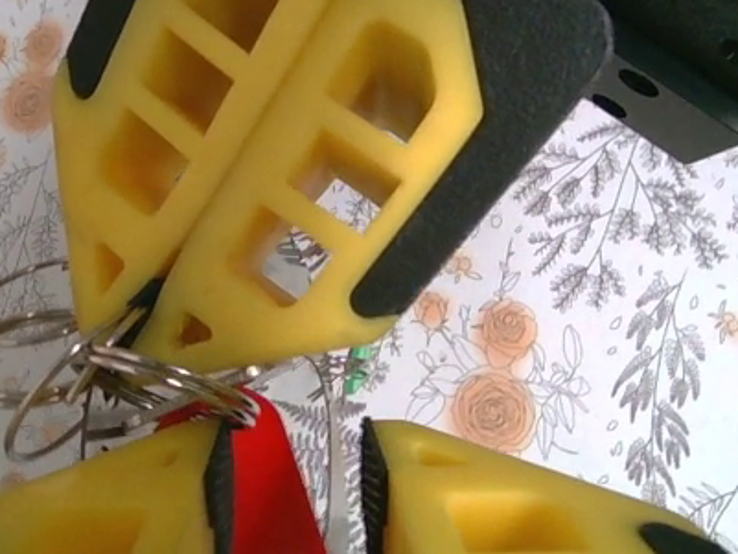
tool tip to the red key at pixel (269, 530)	0.017 m.
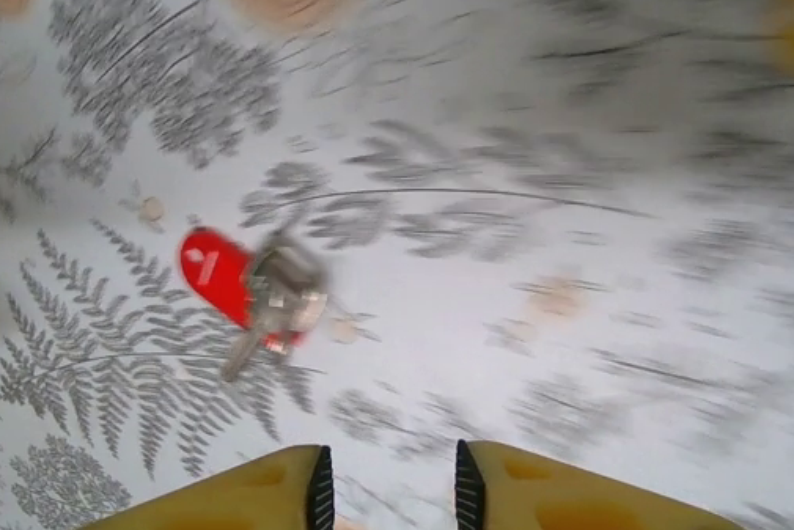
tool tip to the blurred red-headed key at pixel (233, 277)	0.109 m.
